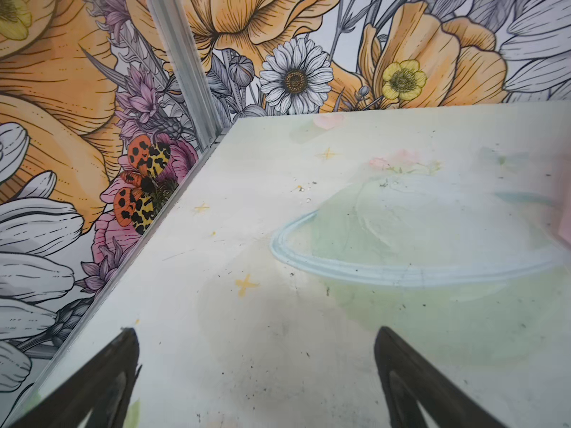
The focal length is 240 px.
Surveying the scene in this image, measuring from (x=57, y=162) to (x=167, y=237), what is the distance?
146 mm

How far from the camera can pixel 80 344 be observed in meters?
0.218

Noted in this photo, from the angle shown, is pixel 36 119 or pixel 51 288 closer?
pixel 36 119

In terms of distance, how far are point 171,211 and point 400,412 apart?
0.323 m

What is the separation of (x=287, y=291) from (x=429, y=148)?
0.261m

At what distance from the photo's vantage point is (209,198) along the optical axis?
33.7 centimetres

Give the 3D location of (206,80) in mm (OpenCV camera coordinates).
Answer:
(-157, -245, 451)

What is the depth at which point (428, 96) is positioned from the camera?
1.308 ft

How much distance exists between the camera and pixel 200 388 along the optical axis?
0.609ft

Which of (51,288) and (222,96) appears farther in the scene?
(222,96)

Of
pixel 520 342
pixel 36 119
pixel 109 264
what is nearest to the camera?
pixel 520 342

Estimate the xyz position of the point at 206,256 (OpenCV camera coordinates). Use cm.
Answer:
(-9.3, 4.5, 26.9)

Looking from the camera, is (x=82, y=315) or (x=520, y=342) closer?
(x=520, y=342)

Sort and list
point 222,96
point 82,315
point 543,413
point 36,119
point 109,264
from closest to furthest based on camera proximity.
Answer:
point 543,413, point 36,119, point 82,315, point 109,264, point 222,96

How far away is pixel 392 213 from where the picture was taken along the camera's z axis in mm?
275

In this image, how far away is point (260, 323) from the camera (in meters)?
0.214

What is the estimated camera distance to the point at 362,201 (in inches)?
11.50

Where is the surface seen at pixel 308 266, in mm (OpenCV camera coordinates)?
(21, 49, 244)

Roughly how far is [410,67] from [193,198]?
1.215 ft

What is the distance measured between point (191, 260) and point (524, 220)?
330 millimetres

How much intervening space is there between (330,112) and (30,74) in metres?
0.414

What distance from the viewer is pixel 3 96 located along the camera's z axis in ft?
0.646

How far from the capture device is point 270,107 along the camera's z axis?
1.529 feet
